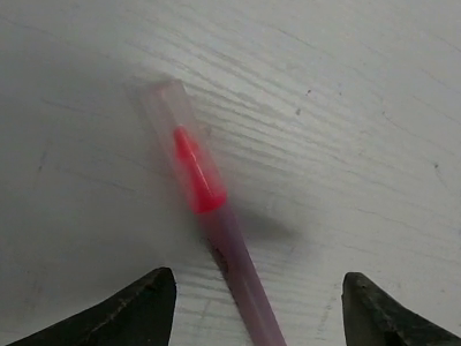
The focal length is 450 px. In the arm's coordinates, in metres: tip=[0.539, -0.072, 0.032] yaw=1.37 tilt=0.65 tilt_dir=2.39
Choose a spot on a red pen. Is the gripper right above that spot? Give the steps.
Red pen: pixel (164, 99)
Spot straight below the gripper: (247, 270)
Error right in the picture ≈ -0.024 m
Error up in the picture ≈ 0.057 m
Picture right, in the arm's axes = (cos(yaw), sin(yaw)) = (cos(1.37), sin(1.37)) = (0.199, 0.980)
Picture up, in the arm's axes = (-sin(yaw), cos(yaw)) = (-0.980, 0.199)
Move = error right · picture right + error up · picture up = -0.024 · (0.199, 0.980) + 0.057 · (-0.980, 0.199) = (-0.061, -0.012) m
New position = tip + move = (0.539, -0.072) + (-0.061, -0.012) = (0.478, -0.084) m
Length of the move = √((-0.061)² + (-0.012)²) = 0.062 m
Lined up (within 0.02 m)? 0.062 ≥ 0.02, so no
